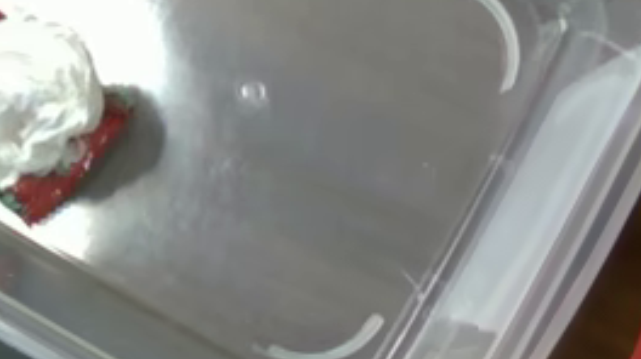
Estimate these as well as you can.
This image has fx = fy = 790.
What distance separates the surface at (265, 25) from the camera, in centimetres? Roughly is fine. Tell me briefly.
The surface at (265, 25) sits 28 centimetres from the camera.
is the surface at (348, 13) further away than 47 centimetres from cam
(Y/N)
N
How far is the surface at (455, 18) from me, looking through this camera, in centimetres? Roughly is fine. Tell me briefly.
The surface at (455, 18) appears at a camera distance of 28 centimetres.
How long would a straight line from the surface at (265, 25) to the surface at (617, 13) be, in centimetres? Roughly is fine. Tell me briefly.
The distance separating the surface at (265, 25) and the surface at (617, 13) is roughly 12 centimetres.
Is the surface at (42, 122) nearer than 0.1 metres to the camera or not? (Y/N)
N
